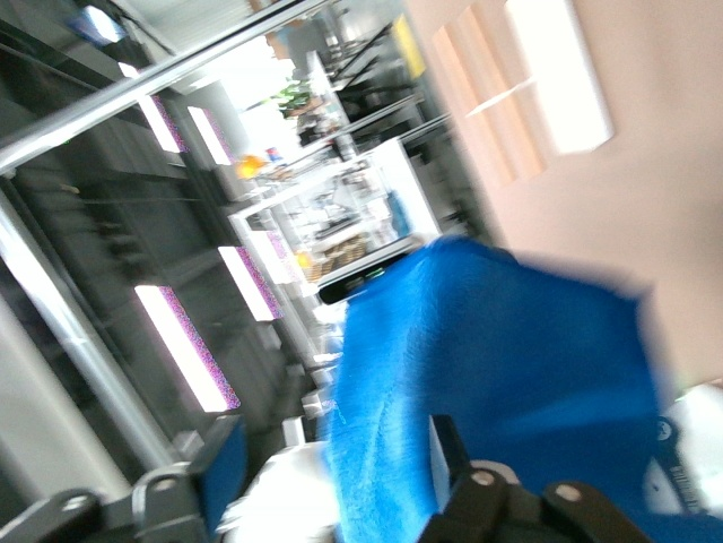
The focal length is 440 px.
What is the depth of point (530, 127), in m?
0.770
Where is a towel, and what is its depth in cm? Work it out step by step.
Pixel: (497, 373)
Edges: (333, 389), (659, 389)
Size in the image = 659 − 333 = 326 px
Actual size ≈ 15.6 cm
Distance from the camera = focal length × actual size ÷ size in the image = 440 × 15.6 ÷ 326 = 21.1 cm
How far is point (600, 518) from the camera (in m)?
0.094
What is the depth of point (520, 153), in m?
0.832
